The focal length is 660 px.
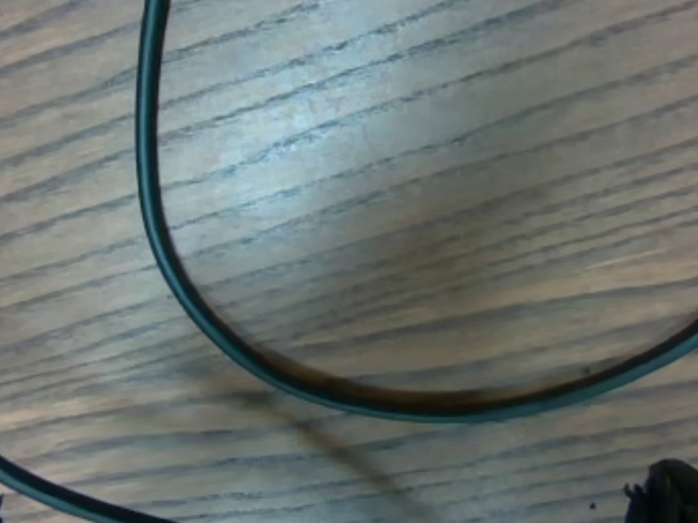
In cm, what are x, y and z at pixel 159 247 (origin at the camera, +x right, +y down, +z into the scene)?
(-4.8, -0.4, 16.4)

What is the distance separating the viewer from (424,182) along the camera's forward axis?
163mm

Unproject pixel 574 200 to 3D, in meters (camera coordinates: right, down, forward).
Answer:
(0.055, -0.015, 0.163)

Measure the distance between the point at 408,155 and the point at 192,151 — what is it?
54 millimetres

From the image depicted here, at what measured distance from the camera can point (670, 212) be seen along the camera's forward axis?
0.163m

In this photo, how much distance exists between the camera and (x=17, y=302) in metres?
0.169

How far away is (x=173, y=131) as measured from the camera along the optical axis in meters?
0.162

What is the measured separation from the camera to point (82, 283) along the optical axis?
16.8 cm

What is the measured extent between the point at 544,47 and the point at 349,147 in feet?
0.172

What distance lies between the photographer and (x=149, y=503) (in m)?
0.175

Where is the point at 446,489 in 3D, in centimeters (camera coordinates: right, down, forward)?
(2.5, 5.9, 17.3)

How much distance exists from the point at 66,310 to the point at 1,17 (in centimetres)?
7.6

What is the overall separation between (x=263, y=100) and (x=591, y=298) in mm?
94

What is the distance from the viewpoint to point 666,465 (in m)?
0.094

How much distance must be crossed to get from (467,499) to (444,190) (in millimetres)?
80

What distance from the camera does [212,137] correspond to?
16.2 cm

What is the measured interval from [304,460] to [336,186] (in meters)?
0.072

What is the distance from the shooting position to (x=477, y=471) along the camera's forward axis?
0.564 ft
